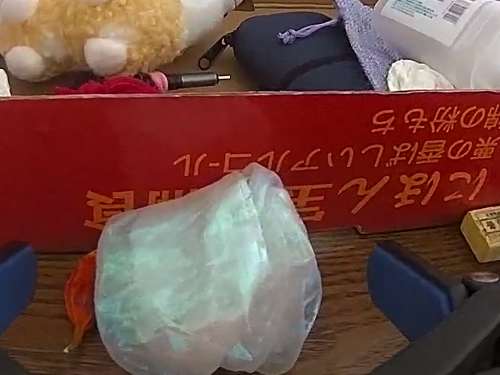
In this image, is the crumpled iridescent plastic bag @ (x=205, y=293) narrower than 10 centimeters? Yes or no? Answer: Yes.
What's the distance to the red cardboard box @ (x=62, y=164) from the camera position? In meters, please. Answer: 0.165 meters.
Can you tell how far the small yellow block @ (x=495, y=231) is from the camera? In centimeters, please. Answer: 19.4 centimeters.
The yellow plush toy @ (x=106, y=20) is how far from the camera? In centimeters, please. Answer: 23.7 centimeters.
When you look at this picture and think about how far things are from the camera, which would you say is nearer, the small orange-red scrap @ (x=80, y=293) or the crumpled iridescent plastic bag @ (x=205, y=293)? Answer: The crumpled iridescent plastic bag.
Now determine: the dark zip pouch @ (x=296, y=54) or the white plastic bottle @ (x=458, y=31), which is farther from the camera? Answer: The dark zip pouch.
